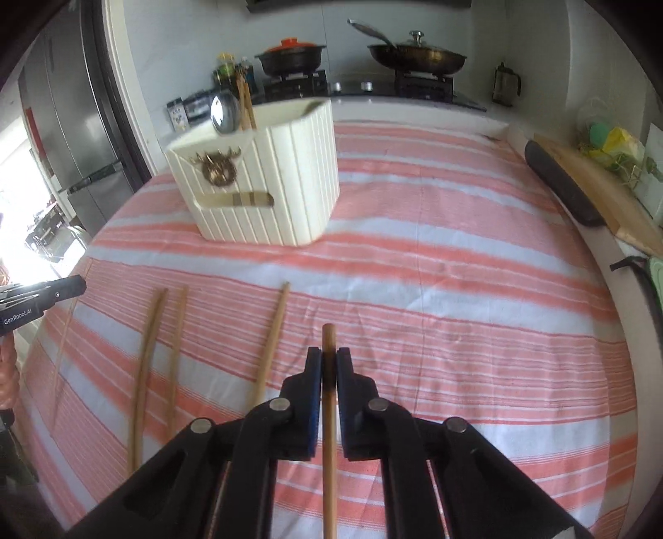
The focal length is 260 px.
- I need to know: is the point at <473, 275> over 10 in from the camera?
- no
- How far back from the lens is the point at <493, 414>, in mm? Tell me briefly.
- The estimated depth of the point at <493, 414> from the camera is 132 mm.
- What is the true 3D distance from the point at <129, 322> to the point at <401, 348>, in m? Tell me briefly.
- Going straight from the point at <129, 322> to the point at <401, 348> covers 0.273 m.
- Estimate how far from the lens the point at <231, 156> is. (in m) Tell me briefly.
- From where the picture was taken, the point at <231, 156> is about 0.181 m away.
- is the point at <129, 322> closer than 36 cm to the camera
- yes
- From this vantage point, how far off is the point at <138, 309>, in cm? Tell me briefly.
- The distance between the lens and the point at <138, 309> is 22.5 cm.
